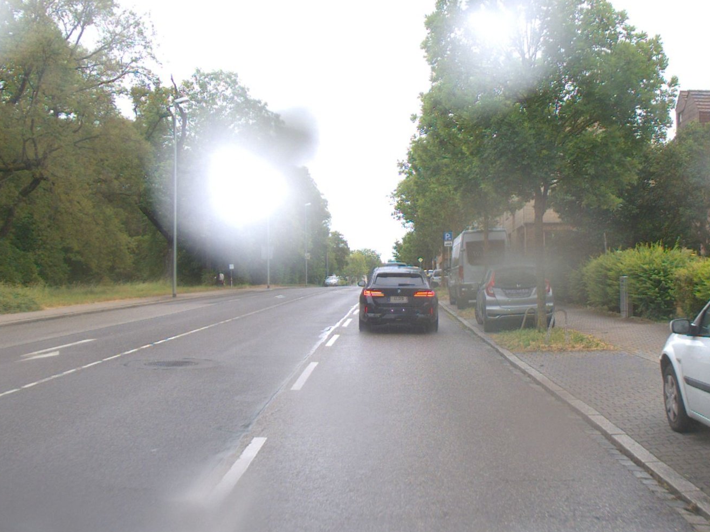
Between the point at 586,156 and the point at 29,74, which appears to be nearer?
the point at 586,156

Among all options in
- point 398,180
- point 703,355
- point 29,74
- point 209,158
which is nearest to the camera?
point 703,355

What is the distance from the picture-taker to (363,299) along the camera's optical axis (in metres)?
19.7

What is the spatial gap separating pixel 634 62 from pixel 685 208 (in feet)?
38.3

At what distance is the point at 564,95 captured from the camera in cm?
1742

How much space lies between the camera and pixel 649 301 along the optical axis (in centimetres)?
2054

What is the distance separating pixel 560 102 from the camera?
16.7 m

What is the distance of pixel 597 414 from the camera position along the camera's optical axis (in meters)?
8.87

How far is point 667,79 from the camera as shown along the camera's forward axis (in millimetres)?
17157

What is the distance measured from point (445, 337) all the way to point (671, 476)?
1250 centimetres

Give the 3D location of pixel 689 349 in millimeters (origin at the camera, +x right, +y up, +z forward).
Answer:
(2949, -702, 7520)

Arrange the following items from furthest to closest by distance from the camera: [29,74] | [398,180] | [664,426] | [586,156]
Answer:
[398,180] > [29,74] > [586,156] > [664,426]

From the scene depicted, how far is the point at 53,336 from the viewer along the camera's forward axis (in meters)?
20.3

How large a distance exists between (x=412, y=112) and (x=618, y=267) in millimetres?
9159

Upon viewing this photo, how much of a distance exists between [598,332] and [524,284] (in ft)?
7.96

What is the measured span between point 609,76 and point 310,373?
26.5 feet

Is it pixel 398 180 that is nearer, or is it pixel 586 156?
pixel 586 156

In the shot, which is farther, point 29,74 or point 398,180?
point 398,180

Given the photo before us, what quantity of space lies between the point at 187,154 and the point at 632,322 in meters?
52.2

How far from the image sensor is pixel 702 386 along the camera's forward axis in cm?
714

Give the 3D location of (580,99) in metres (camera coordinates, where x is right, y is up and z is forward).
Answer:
(4.39, 3.09, 16.69)

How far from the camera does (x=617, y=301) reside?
23.9 meters

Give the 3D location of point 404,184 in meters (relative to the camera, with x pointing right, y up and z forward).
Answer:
(3.14, 4.94, 55.53)
